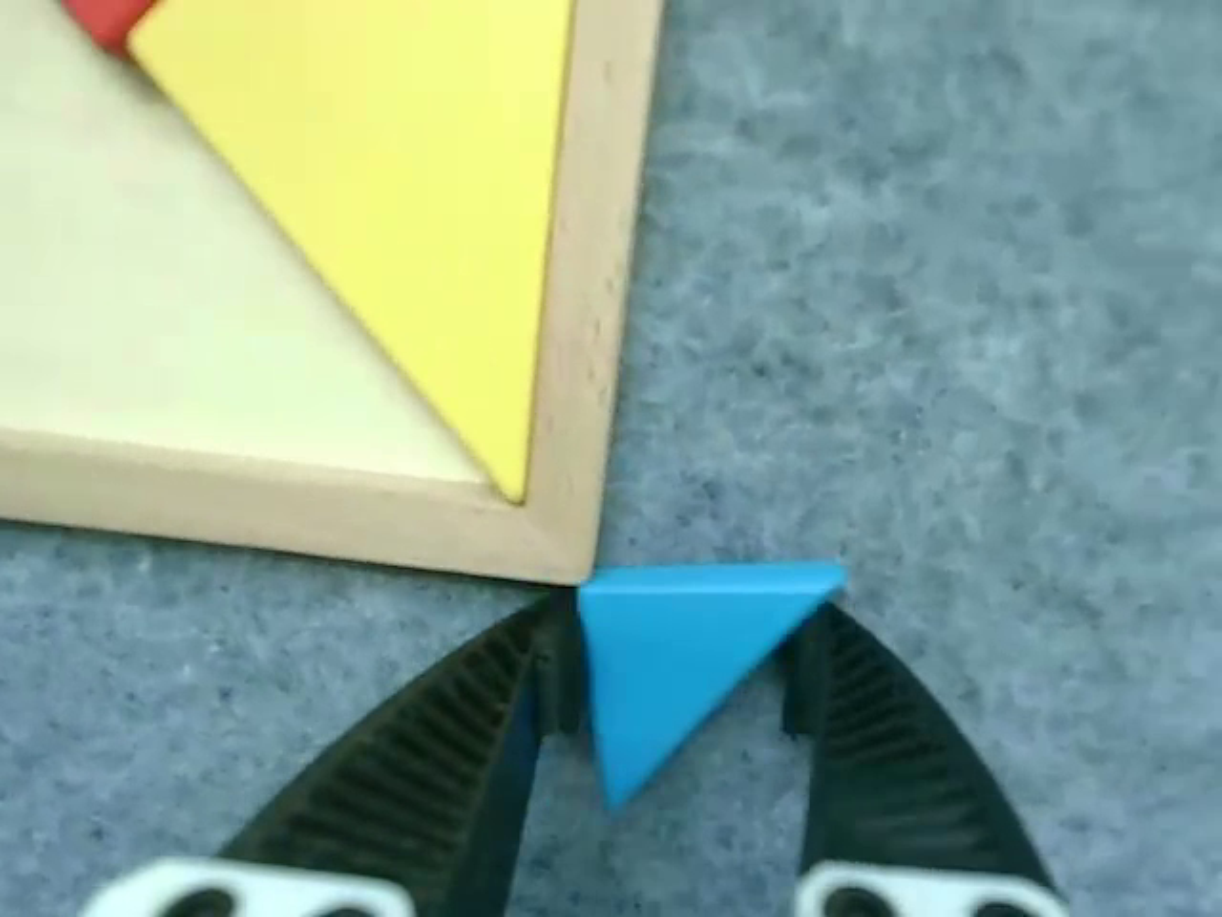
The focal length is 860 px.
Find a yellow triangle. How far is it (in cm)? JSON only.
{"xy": [382, 193], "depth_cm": 9.6}
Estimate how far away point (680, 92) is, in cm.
9.9
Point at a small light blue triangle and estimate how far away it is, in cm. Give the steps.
Pixel: (684, 633)
Opposite edges: (612, 570), (731, 691)
Size in the image = sqrt((731 - 612)^2 + (691 - 570)^2) = 170 px
Real size: about 2.1 cm
Depth = focal length * real size / size in the image = 860 * 2.1 / 170 = 10.6 cm
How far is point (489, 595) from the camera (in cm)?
12.0
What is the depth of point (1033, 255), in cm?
10.1
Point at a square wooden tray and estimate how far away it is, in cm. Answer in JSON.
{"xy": [606, 287], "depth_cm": 9.7}
